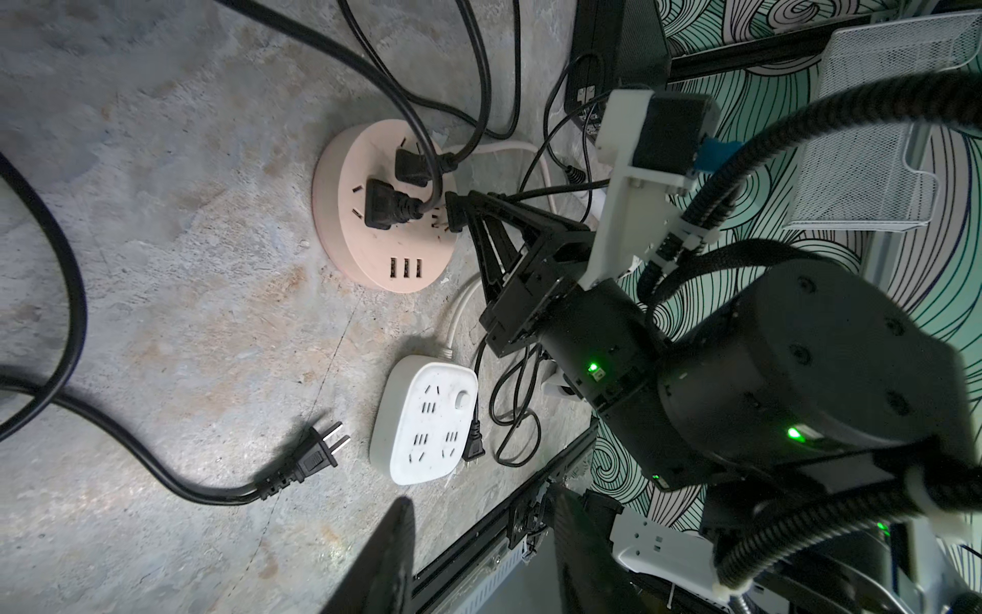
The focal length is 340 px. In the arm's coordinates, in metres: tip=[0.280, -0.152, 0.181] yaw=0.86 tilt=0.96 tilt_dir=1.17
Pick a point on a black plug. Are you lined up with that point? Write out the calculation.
Black plug: at (312, 457)
Going straight down, the gripper lands at: (240, 367)
Gap right in the image ≈ 0.028 m
Gap up in the image ≈ -0.064 m
Image right, in the arm's axes = (cos(yaw), sin(yaw)) = (cos(0.86), sin(0.86)) = (0.652, 0.758)
Image up, in the arm's axes = (-sin(yaw), cos(yaw)) = (-0.758, 0.652)
Move = gap right × image right + gap up × image up = 0.028 × (0.652, 0.758) + (-0.064) × (-0.758, 0.652) = (0.067, -0.021) m
New position = tip + move = (0.280, -0.152) + (0.067, -0.021) = (0.347, -0.173) m
Distance to move = √(0.067² + (-0.021)²) = 0.070 m
Lined up (within 0.02 m)? 0.070 ≥ 0.02, so no
